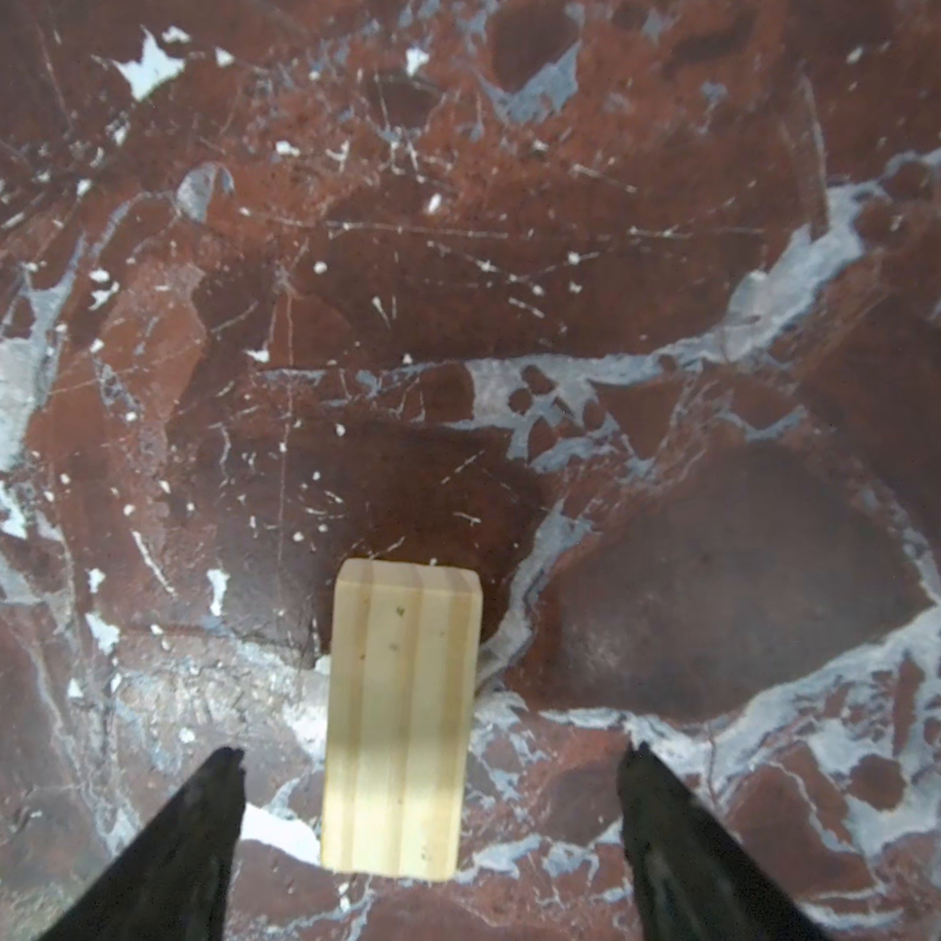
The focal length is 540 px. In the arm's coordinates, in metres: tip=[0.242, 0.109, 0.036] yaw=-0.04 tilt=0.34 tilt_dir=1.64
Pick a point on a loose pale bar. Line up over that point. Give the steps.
Loose pale bar: at (400, 696)
Spot straight below the gripper: (422, 722)
Offset right in the image ~ -0.004 m
Offset up in the image ~ 0.006 m
Image right, in the arm's axes = (cos(yaw), sin(yaw)) = (cos(-0.04), sin(-0.04)) = (0.999, -0.040)
Image up, in the arm's axes = (-sin(yaw), cos(yaw)) = (0.040, 0.999)
Move = offset right * image right + offset up * image up = -0.004 * (0.999, -0.040) + 0.006 * (0.040, 0.999) = (-0.004, 0.006) m
New position = tip + move = (0.242, 0.109) + (-0.004, 0.006) = (0.238, 0.115) m
Distance to move = sqrt((-0.004)**2 + 0.006**2) = 0.007 m
Lined up to begin with (within 0.02 m)? 0.007 < 0.02, so yes
